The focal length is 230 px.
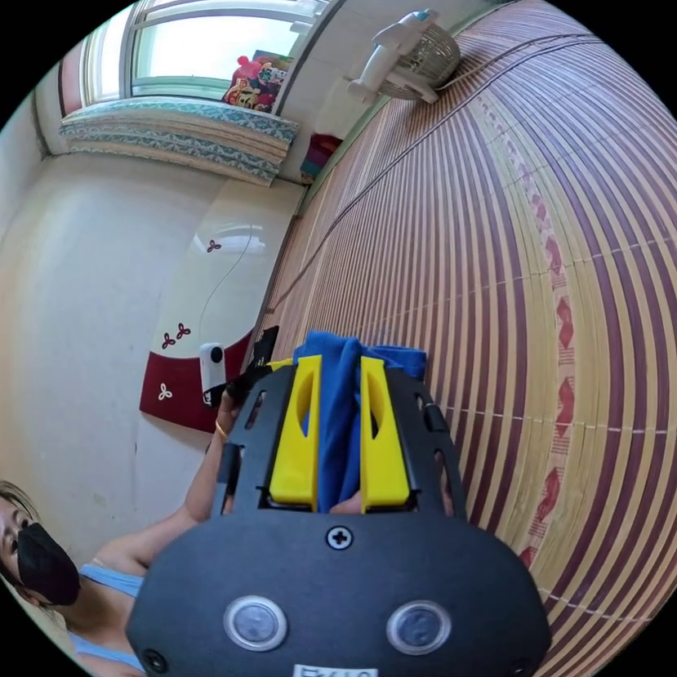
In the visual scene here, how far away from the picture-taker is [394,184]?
13.74 inches

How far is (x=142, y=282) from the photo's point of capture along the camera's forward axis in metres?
1.227

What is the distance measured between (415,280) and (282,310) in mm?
927

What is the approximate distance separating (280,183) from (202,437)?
2.002 metres

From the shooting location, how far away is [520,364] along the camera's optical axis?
11.0 centimetres

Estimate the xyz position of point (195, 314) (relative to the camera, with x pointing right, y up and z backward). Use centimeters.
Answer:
(-91.0, 16.9, -129.9)

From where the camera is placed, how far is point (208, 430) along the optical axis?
47.50 inches

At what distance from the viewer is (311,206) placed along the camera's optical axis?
1302 mm

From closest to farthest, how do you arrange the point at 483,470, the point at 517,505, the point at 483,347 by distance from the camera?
the point at 517,505, the point at 483,470, the point at 483,347

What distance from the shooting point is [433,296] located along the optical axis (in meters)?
0.201

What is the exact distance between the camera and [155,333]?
1.200 metres

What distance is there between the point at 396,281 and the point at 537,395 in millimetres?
200

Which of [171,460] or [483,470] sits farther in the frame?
[171,460]

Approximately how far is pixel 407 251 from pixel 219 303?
1.392 m

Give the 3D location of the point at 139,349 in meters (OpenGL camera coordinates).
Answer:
(-1.297, -0.039, -1.152)

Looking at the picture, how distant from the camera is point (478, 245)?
16.2 cm

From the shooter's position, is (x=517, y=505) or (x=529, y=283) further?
(x=529, y=283)

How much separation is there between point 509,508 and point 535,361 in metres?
0.085

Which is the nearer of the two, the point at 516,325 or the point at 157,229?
the point at 516,325

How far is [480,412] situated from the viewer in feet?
0.414

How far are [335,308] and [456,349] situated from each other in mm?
277

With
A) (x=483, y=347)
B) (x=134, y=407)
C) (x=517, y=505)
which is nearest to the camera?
(x=517, y=505)

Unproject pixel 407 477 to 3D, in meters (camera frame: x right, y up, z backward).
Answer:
(0.022, -0.042, -0.061)
